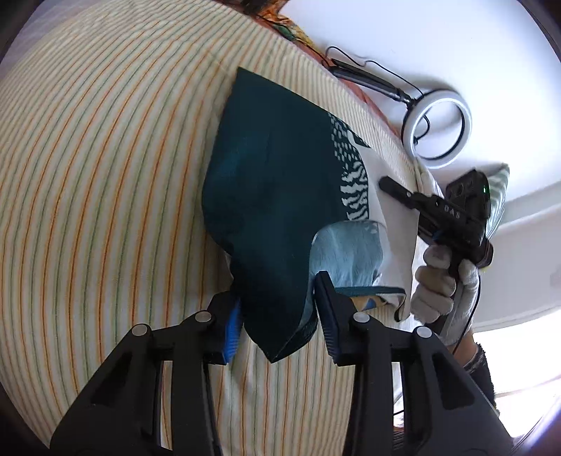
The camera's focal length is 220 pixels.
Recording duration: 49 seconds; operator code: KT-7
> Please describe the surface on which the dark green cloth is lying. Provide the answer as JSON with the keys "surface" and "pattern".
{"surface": "fabric cover", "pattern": "striped"}
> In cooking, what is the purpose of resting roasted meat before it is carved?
To help it retain its juices.
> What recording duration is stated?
49 seconds
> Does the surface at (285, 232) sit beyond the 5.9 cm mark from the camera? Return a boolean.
True
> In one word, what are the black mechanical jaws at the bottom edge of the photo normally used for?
Gripping
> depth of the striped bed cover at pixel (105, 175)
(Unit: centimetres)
9.9 cm.
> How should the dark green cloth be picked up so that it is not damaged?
Pinch it gently, without tugging.
